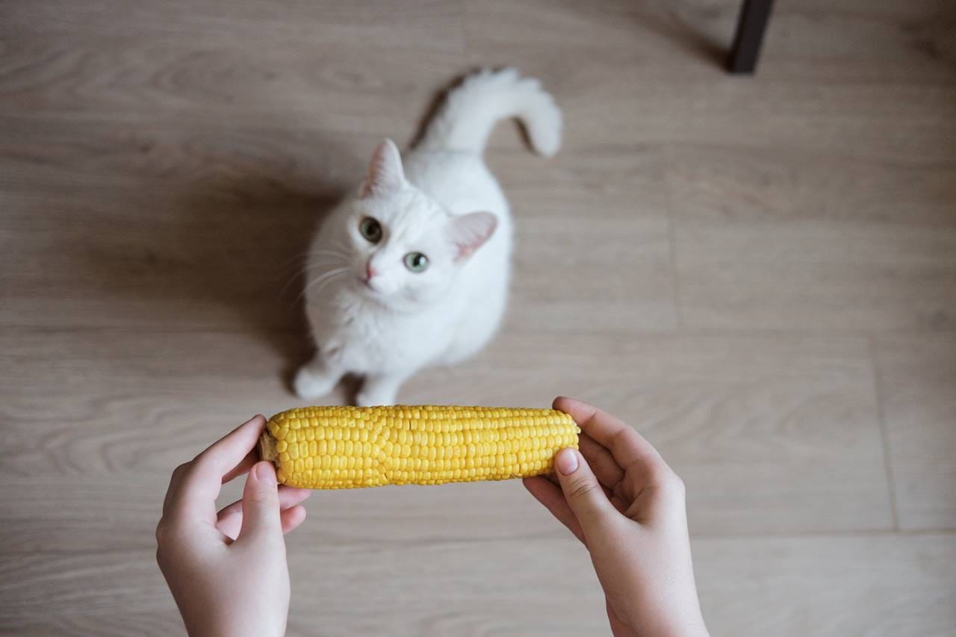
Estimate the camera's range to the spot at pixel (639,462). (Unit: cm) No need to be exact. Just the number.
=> 64
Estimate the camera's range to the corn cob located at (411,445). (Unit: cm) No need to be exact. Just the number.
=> 62
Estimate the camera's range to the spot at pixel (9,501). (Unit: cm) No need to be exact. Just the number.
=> 87
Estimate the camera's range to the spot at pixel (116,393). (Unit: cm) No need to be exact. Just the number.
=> 90
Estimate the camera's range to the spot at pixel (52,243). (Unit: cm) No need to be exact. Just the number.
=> 93
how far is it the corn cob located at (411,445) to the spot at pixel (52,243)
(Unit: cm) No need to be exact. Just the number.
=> 52
